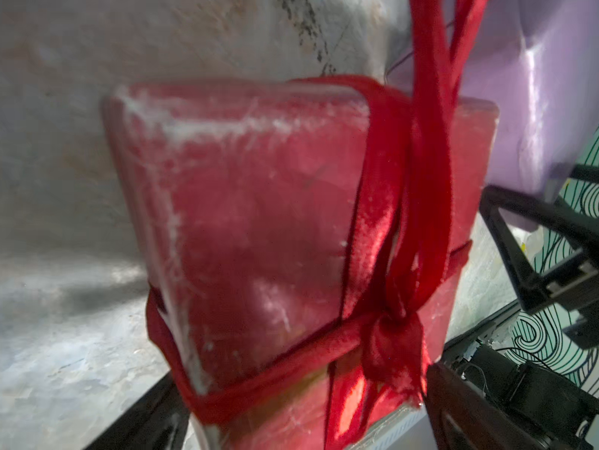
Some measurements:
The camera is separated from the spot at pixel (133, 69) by 99 millimeters.
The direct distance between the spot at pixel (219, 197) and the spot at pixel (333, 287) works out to 39 millimeters.
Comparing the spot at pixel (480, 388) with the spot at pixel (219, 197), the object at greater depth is the spot at pixel (480, 388).
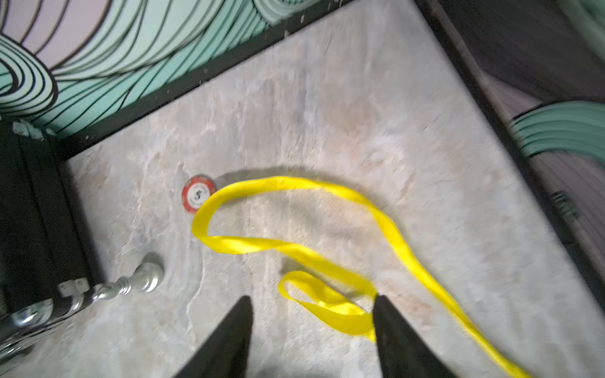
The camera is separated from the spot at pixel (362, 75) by 246 millimeters.
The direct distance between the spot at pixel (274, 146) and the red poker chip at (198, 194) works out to 101 millimeters.
